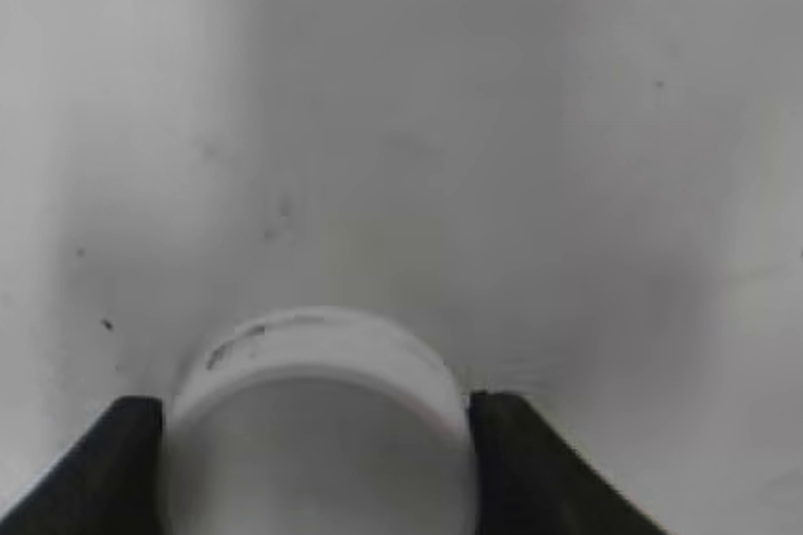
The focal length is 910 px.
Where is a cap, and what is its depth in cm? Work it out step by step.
Pixel: (321, 472)
Endpoints: (161, 472), (474, 472)
Size in the image = 474 - 161 = 313 px
Real size ≈ 3.6 cm
Depth = focal length * real size / size in the image = 910 * 3.6 / 313 = 10.5 cm
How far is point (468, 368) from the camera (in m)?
0.123
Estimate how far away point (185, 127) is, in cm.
11.7
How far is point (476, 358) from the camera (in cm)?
12.2
